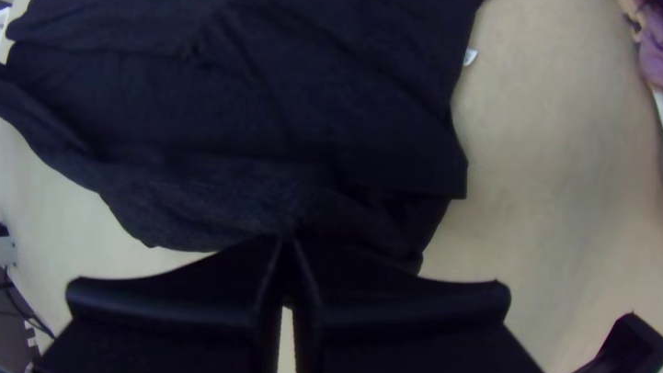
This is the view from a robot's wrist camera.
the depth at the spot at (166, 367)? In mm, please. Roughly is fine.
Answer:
roughly 32 millimeters
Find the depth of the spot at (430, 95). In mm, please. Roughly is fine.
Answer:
roughly 172 millimeters
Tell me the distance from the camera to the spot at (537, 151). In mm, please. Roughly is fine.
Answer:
roughly 171 millimeters
